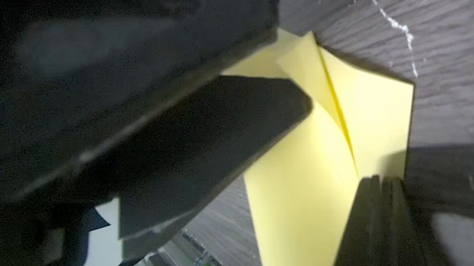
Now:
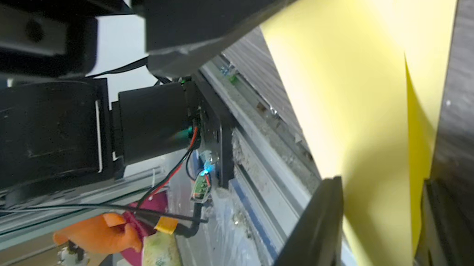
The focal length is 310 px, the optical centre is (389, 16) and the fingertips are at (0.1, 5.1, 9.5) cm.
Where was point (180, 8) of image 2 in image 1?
[153, 187]
